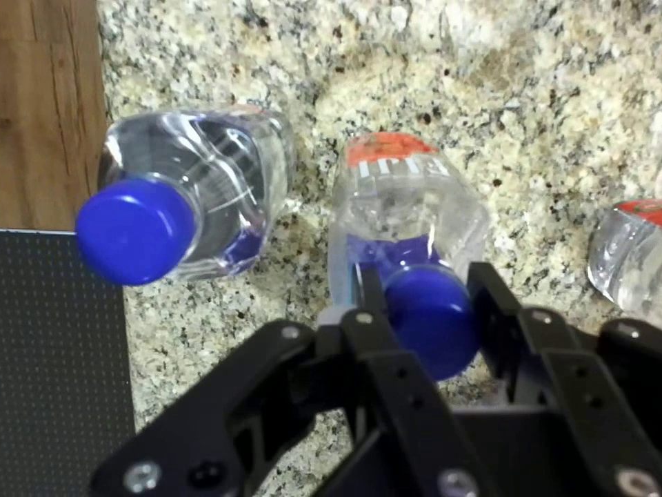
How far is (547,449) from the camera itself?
0.087 meters

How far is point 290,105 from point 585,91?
0.174 metres

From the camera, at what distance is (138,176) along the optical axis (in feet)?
0.521

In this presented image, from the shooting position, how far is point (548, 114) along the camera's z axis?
0.301m

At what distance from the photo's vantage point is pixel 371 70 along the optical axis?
0.297 m

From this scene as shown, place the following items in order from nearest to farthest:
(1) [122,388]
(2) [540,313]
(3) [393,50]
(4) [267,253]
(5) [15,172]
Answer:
(2) [540,313], (3) [393,50], (4) [267,253], (5) [15,172], (1) [122,388]

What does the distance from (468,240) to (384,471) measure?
4.63 inches

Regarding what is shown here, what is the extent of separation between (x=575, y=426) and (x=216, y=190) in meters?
0.130

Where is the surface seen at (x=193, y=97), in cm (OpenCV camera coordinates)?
(-8.3, -9.1, 30.6)

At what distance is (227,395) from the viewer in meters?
0.099

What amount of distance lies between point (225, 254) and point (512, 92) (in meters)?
0.208

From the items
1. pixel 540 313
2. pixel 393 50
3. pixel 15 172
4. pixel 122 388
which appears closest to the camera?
pixel 540 313

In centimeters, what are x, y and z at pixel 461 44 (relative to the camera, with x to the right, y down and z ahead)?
(7.5, -11.8, 29.1)

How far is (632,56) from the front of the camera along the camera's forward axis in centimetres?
29.0

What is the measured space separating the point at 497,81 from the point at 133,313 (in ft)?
0.918

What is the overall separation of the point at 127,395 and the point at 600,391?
146.7cm

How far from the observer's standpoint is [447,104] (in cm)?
30.2

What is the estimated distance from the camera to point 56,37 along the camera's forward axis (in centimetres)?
111.3

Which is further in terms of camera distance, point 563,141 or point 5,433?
point 5,433

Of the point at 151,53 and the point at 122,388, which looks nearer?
the point at 151,53

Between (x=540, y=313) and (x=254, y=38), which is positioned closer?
(x=540, y=313)

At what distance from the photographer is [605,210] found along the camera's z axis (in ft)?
1.042

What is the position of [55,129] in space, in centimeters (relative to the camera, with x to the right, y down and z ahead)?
(-63.6, -27.5, 117.6)
